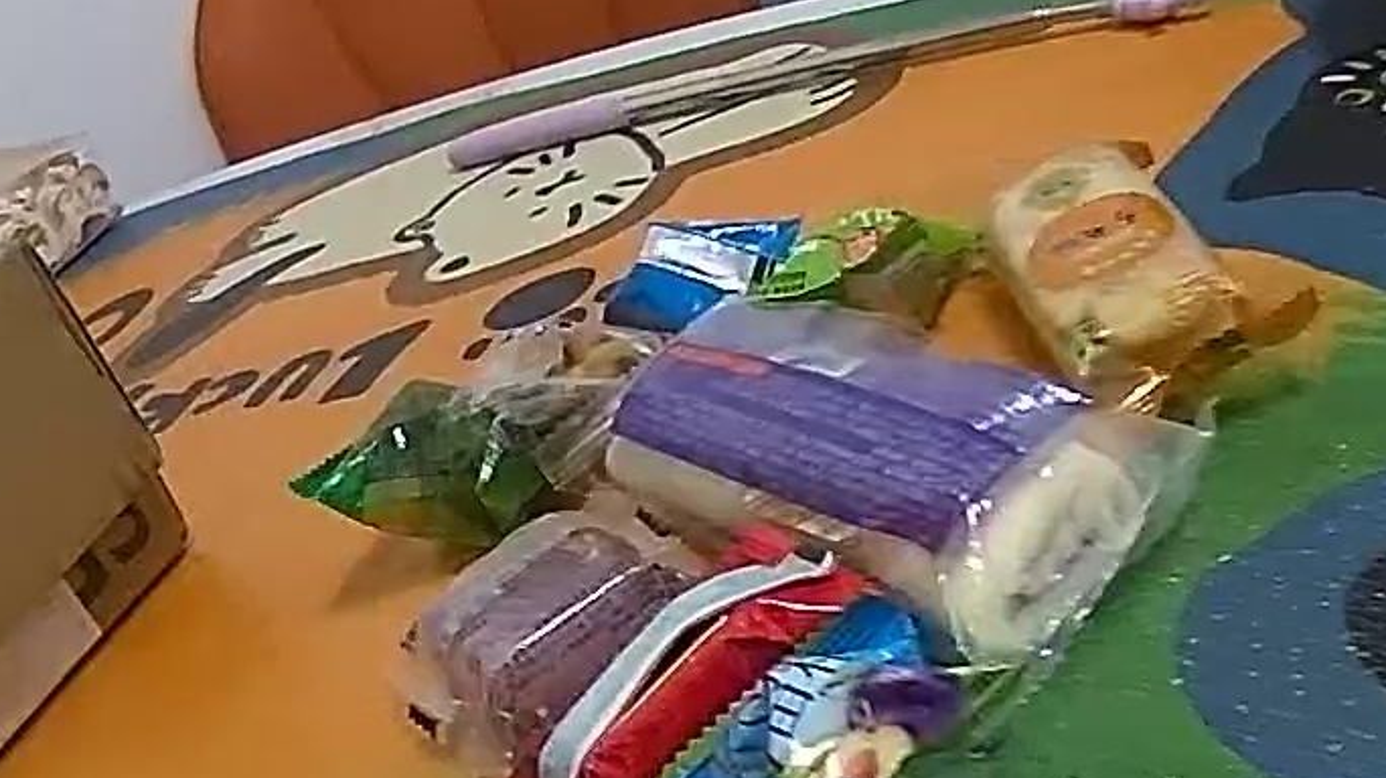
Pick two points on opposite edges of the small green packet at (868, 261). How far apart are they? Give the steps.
Physical size ≈ 4.0 cm
Edge pixels: (790, 248), (960, 277)
Apparent size = sqrt((960 - 790)^2 + (277 - 248)^2) = 172 px
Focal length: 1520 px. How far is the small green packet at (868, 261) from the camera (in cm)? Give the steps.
Depth = focal length * physical size / apparent size = 1520 * 4.0 / 172 = 35.3 cm
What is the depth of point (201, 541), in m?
0.404
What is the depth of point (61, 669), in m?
0.363
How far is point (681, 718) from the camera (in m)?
0.240
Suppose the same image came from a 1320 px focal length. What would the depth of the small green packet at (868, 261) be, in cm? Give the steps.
Depth = focal length * physical size / apparent size = 1320 * 4.0 / 172 = 30.7 cm
